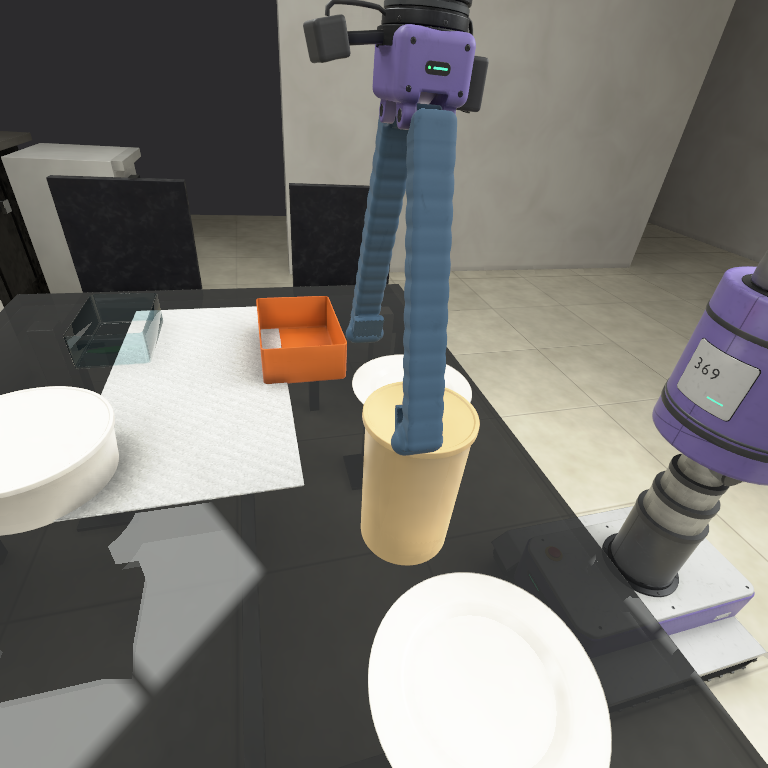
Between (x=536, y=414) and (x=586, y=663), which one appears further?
(x=536, y=414)

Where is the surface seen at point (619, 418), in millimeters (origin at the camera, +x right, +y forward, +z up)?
(1186, 2222, -174)

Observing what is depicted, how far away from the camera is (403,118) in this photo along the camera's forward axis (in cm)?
32.5

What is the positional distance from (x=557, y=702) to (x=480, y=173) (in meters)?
3.621

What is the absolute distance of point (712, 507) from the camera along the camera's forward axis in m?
1.032

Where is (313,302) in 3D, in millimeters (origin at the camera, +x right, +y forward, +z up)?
(-182, 1141, 211)

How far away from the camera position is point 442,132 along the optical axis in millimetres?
322

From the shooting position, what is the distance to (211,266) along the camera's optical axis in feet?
11.518

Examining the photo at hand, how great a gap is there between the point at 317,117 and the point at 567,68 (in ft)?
6.096

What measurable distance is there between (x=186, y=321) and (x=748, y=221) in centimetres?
620.8

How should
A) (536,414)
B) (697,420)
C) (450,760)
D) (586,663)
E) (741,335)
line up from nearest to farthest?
(450,760) → (586,663) → (741,335) → (697,420) → (536,414)

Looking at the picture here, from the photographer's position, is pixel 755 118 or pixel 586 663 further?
pixel 755 118

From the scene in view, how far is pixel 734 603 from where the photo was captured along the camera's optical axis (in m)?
1.181

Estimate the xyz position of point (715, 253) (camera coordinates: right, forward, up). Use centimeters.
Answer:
(381.4, 507.6, 150.1)

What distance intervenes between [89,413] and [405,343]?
585mm

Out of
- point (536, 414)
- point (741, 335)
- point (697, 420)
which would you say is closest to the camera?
point (741, 335)

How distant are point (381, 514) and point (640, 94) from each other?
167.52 inches

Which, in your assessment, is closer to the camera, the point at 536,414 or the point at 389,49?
the point at 389,49

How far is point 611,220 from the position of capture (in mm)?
4004

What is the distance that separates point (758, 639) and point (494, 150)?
329.3 centimetres

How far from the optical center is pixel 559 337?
2937 mm

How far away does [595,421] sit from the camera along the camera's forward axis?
7.169 feet

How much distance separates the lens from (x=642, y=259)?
4636mm
